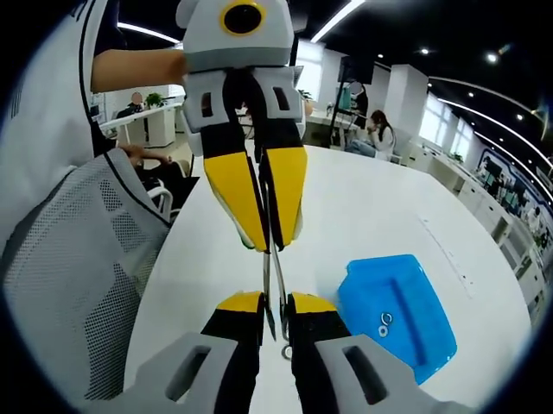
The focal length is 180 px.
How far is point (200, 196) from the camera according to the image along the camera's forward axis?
1.142 ft

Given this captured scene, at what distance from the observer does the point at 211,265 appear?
22.5cm

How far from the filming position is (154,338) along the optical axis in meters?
0.126

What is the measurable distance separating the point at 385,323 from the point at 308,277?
126mm

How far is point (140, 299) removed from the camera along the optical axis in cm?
18.9

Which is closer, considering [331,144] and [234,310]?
[234,310]

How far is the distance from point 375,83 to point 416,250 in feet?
15.948

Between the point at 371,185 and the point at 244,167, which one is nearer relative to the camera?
the point at 244,167

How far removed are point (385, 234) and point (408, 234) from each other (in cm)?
7.4

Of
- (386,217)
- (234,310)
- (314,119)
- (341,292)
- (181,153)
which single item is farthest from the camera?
(181,153)

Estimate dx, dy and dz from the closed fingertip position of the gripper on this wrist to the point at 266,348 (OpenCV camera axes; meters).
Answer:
(-0.016, 0.079, 0.022)

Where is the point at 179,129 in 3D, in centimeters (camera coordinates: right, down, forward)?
(-217.0, -179.3, 331.4)

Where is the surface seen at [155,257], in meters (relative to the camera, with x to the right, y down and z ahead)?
(-0.200, 0.076, 0.245)

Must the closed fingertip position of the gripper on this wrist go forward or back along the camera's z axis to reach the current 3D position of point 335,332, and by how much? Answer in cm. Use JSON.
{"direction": "back", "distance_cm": 6.4}

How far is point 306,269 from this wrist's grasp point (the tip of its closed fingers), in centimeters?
12.2

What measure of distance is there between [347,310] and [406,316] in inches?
4.03

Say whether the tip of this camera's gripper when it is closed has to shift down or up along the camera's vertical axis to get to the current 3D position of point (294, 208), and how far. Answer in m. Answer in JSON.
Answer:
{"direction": "up", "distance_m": 0.063}

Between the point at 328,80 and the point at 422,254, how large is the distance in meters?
4.481

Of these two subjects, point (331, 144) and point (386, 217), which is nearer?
point (386, 217)

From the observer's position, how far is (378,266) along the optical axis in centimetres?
20.2

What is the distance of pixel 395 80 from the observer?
8.796 ft

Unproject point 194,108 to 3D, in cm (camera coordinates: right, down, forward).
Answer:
(-4.8, -6.0, 8.6)

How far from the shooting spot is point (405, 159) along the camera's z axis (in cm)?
295.8

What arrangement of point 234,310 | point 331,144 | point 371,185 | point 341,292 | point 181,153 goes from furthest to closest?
point 181,153
point 331,144
point 371,185
point 341,292
point 234,310

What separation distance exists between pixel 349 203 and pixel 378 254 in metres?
0.152

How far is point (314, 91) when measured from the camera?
3.540m

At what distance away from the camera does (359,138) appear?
208.9 centimetres
